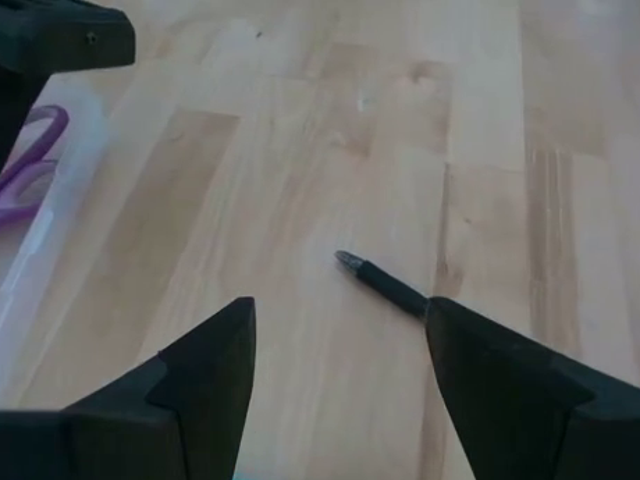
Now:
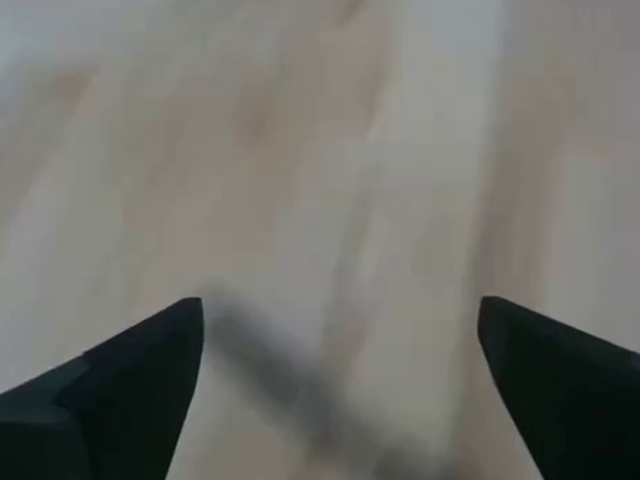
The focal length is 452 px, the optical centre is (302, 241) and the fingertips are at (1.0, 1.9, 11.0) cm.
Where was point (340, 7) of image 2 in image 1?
[414, 71]
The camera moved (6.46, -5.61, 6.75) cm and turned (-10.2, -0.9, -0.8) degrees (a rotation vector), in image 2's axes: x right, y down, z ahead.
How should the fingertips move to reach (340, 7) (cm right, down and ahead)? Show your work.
Match in image 1: (414, 71)
Lens distortion: small
Without the rotation = (414, 71) rotated by (10.2, 0.9, 0.8) degrees = (435, -28)
Disparity in x = 435 - 340 = 95 px
Pixels from centre = 435 - 302 = 133 px
Depth = (focal length × move right - pixels from centre × move ahead) / disparity = (452 × 6.46 - 133 × 6.75) / 95 = (2919.92 - 897.75) / 95 = 2022.17 / 95 = 21.3 cm
Right of the camera = (x - centre x) × depth / focal length = (340 - 302) × 21.3 / 452 = 1.8 cm
Down from the camera = (y - centre y) × depth / focal length = (7 - 241) × 21.3 / 452 = -11.0 cm
From the fingertips = (right, down, depth) - fingertips = (1.8, -11.0, 21.3) - (1.0, 1.9, 11.0) = (0.8, -12.9, 10.3) cm
Between the fingers? no
